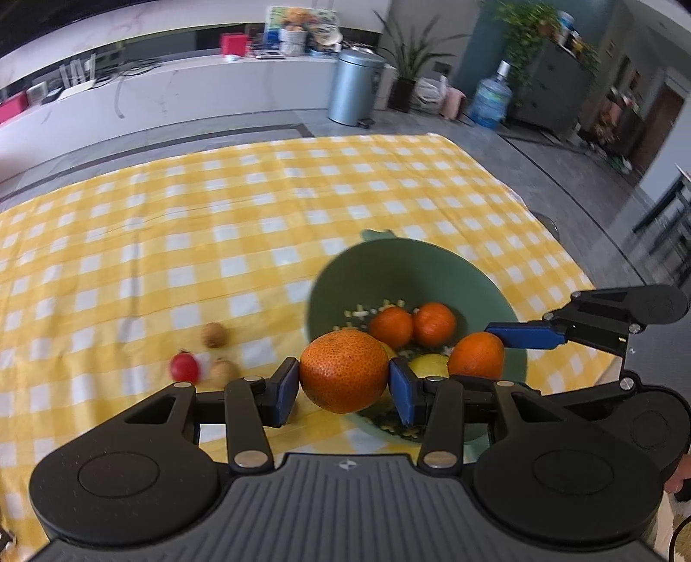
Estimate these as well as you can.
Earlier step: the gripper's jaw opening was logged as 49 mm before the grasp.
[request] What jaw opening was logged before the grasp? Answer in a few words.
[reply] 49 mm
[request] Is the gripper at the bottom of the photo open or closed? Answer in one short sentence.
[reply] It is partly open, with its jaws closed around a round orange fruit.
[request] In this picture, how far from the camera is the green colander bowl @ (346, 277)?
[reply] 294 mm
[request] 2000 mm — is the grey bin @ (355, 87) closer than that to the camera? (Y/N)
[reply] Y
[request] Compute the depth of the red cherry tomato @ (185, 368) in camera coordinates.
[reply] 247 mm
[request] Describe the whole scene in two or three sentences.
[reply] A black gripper holds a round orange fruit above a table with a yellow and white checked cloth. A green bowl with fruit in it sits on the table, with a few small round items to its left, and another black gripper reaches in from the right. Behind the table are a tiled floor, a bin, a potted plant and a large water bottle.
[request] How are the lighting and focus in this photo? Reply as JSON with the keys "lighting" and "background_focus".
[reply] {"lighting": "bright enough to see clearly", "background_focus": "slightly soft"}
